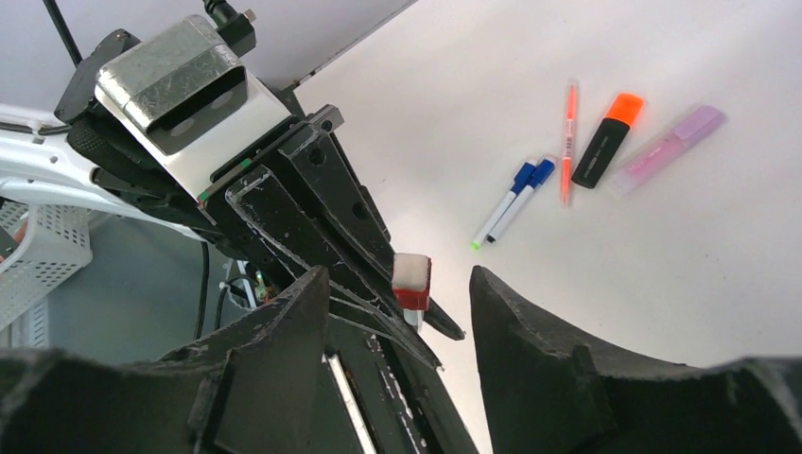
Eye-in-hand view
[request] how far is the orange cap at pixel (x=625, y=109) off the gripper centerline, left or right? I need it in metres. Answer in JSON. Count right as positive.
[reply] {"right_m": 0.224}
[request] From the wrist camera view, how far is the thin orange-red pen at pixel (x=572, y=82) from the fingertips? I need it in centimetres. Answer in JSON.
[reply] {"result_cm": 39.8}
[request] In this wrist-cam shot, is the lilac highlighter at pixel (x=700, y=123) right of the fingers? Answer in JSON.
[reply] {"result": true}
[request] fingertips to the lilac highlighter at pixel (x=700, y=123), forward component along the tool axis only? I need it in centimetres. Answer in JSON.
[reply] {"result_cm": 23.0}
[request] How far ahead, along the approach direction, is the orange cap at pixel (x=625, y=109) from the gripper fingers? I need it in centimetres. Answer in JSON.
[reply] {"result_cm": 26.6}
